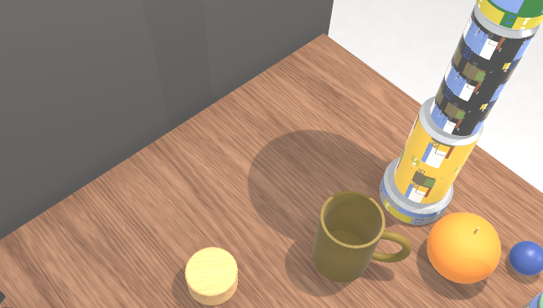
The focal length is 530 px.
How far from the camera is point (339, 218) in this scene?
1.949ft

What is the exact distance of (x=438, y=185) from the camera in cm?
56.9

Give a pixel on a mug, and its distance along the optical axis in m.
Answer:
[352, 228], 0.607 m

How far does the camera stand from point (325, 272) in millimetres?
578

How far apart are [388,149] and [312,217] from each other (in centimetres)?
14.9

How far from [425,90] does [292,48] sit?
1.219 metres

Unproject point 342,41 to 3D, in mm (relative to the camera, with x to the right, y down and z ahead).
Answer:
(272, -429, 2013)

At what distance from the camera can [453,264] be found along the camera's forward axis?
1.784 feet

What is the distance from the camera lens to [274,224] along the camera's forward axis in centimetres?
62.4

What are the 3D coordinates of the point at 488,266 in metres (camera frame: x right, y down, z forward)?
(0.228, 0.118, 0.541)

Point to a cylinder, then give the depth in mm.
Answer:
(211, 276), 550 mm

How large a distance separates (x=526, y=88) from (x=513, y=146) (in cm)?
29.6

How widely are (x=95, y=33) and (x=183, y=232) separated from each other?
0.238 metres

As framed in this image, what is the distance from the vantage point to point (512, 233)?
24.69 inches

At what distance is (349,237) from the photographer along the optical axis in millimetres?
612

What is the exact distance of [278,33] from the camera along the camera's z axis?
0.736m

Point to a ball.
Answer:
(527,258)

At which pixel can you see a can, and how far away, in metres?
(431,159), 0.537 metres
